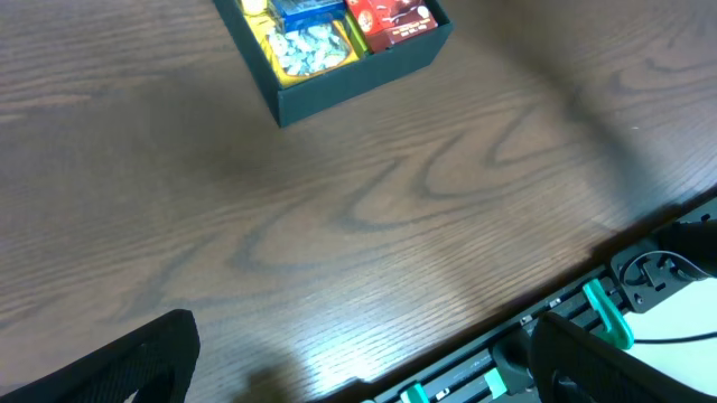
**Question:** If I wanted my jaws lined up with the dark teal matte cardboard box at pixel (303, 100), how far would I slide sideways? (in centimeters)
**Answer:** Left: 5.8 centimeters

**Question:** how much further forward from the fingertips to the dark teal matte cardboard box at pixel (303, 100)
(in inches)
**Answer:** 11.8 inches

